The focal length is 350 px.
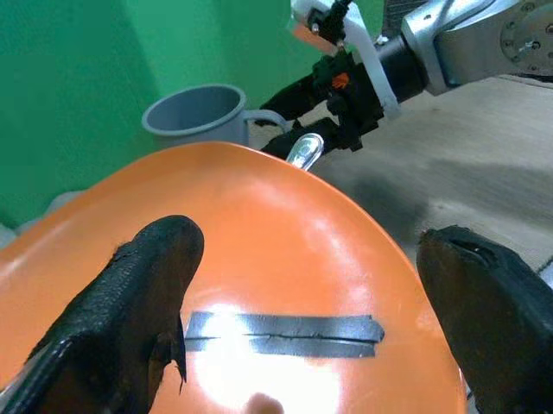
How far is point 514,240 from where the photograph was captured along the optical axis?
9.22 inches

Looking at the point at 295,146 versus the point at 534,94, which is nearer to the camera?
the point at 295,146

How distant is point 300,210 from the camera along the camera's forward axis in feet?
0.624

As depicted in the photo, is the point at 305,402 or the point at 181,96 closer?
the point at 305,402

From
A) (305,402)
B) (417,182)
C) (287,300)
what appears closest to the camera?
(305,402)

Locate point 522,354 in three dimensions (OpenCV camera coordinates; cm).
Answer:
(4.2, 2.6, 6.1)

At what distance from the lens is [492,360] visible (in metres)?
0.069

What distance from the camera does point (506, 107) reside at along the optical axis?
344mm

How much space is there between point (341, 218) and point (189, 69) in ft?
0.861

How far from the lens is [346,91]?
9.19 inches

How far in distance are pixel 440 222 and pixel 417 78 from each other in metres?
0.103

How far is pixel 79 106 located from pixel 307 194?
0.240m

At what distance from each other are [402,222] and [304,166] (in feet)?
0.330

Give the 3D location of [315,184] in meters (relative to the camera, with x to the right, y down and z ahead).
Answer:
(0.019, -0.011, 0.183)

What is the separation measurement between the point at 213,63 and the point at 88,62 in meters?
0.120

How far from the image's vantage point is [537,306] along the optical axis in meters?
0.060

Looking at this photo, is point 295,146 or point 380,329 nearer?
point 380,329

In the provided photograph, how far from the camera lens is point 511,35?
0.190m

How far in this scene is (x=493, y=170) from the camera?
284 mm

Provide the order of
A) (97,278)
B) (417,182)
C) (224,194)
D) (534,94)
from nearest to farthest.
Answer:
(97,278), (224,194), (417,182), (534,94)

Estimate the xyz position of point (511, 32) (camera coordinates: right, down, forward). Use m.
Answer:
(0.124, -0.093, 0.188)

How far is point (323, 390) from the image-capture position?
5.36 inches

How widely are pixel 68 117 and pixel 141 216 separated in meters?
0.156
